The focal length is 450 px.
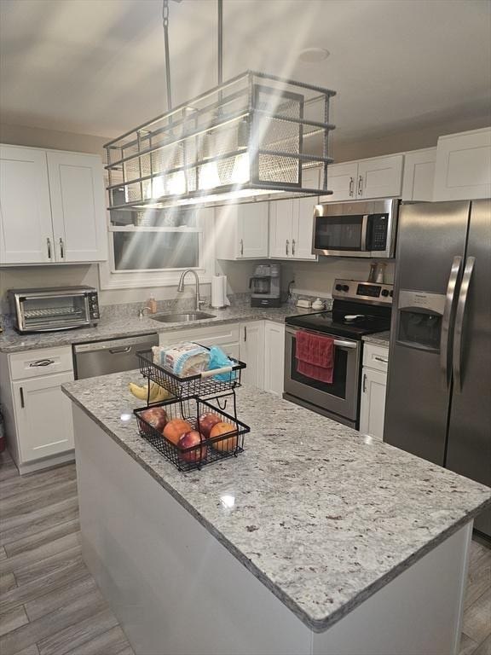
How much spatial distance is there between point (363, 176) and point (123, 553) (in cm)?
304

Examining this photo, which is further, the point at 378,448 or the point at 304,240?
the point at 304,240

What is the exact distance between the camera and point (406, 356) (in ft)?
9.16

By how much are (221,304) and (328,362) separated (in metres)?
1.42

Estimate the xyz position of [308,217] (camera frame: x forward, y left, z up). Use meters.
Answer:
(4.05, -0.56, 0.99)

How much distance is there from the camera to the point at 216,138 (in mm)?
1407

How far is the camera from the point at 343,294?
13.1 ft

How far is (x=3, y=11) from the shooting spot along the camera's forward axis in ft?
5.69

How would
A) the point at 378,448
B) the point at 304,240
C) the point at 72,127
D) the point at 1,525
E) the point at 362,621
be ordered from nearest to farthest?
the point at 362,621 < the point at 378,448 < the point at 1,525 < the point at 72,127 < the point at 304,240

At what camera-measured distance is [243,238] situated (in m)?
4.34

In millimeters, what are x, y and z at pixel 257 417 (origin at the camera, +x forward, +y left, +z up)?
(1860, -48, -372)

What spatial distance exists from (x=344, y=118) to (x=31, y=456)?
3.24 metres

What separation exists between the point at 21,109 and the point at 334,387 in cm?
297

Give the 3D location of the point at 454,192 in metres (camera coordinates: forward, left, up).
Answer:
(2.84, -1.32, 0.85)

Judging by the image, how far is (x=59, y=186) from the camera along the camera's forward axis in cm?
333

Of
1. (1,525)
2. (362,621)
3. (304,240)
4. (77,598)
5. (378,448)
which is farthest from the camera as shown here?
(304,240)

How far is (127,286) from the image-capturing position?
406 centimetres

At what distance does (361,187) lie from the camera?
3.55 meters

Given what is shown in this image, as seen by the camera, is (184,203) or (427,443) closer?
(184,203)

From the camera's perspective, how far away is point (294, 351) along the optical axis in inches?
151

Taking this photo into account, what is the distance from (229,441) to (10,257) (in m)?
2.51

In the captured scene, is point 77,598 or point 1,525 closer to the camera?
point 77,598

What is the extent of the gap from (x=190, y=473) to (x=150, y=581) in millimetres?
580
